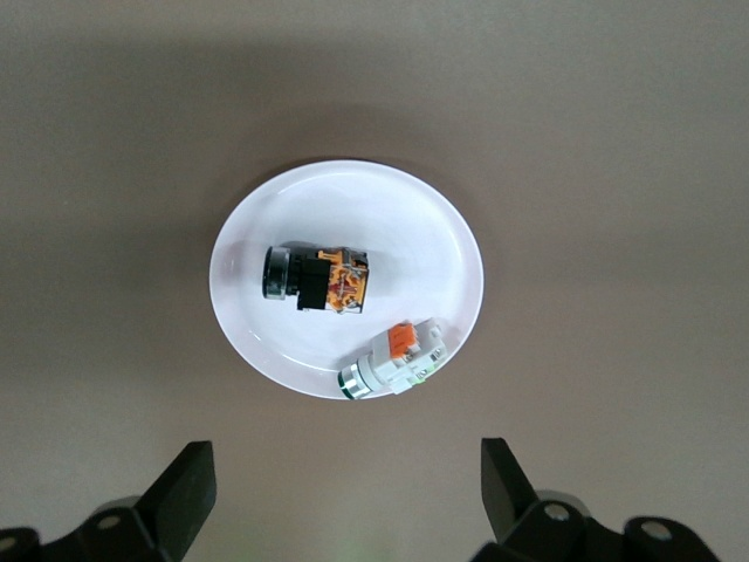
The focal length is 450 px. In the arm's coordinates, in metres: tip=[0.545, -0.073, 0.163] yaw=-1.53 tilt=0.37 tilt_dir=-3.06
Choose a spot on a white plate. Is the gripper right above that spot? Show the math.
White plate: at (438, 246)
Where the gripper would land: (353, 271)
Gap right in the picture: about 0.057 m
Gap up in the picture: about 0.006 m
Picture right, in the arm's axes = (cos(yaw), sin(yaw)) = (cos(-1.53), sin(-1.53)) = (0.041, -0.999)
Picture up, in the arm's axes = (-sin(yaw), cos(yaw)) = (0.999, 0.041)
Move = gap right * picture right + gap up * picture up = 0.057 * (0.041, -0.999) + 0.006 * (0.999, 0.041) = (0.008, -0.057) m
Target = tip + move = (0.545, -0.073) + (0.008, -0.057) = (0.553, -0.130) m
Distance to move = sqrt(0.008^2 + (-0.057)^2) = 0.058 m
Lined up (within 0.02 m)? 0.058 >= 0.02, so no
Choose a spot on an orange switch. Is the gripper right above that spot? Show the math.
Orange switch: at (315, 279)
Where the gripper would land: (353, 271)
Gap right in the picture: about -0.025 m
Gap up in the picture: about -0.004 m
Picture right, in the arm's axes = (cos(yaw), sin(yaw)) = (cos(-1.53), sin(-1.53)) = (0.041, -0.999)
Picture up, in the arm's axes = (-sin(yaw), cos(yaw)) = (0.999, 0.041)
Move = gap right * picture right + gap up * picture up = -0.025 * (0.041, -0.999) + (-0.004) * (0.999, 0.041) = (-0.005, 0.025) m
Target = tip + move = (0.545, -0.073) + (-0.005, 0.025) = (0.540, -0.048) m
Distance to move = sqrt((-0.005)^2 + 0.025^2) = 0.025 m
Lined up (within 0.02 m)? 0.025 >= 0.02, so no
